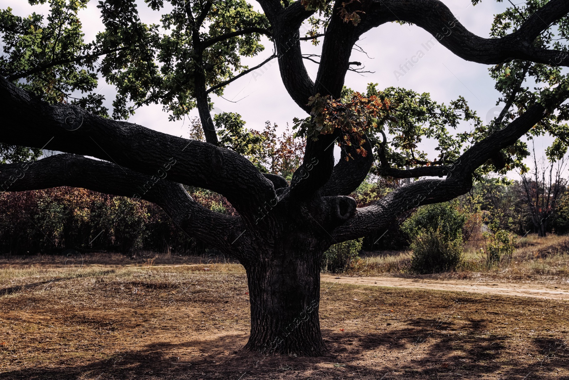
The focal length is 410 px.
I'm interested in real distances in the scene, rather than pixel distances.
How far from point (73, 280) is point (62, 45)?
5596 millimetres

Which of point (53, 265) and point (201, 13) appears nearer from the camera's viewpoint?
point (201, 13)

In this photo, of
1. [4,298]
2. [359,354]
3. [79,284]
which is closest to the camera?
[359,354]

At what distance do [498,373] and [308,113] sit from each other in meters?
3.96

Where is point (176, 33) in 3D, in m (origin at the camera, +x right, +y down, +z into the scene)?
(-2.05, -2.97, 7.88)

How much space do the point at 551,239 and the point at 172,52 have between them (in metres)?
22.4

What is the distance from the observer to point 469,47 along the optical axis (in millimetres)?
4660

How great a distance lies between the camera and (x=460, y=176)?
6395 millimetres

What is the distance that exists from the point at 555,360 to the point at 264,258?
3.77 m

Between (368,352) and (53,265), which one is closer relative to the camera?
(368,352)

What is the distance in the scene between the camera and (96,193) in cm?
1755

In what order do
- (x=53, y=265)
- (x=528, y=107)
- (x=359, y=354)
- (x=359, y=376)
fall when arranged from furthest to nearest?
(x=53, y=265), (x=528, y=107), (x=359, y=354), (x=359, y=376)

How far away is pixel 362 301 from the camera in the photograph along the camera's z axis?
29.7ft

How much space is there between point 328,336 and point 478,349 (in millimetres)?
2139

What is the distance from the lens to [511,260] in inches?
567

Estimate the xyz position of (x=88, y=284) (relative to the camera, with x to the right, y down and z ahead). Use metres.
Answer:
(-4.68, 2.25, 9.88)

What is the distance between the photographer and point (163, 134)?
431 centimetres

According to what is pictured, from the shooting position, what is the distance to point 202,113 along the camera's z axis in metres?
6.66

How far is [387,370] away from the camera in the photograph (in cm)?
478

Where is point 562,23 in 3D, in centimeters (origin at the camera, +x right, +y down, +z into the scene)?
(487, -292, 727)

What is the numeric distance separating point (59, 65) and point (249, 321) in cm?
617

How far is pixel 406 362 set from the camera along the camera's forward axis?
5.11 meters

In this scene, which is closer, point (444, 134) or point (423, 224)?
point (444, 134)
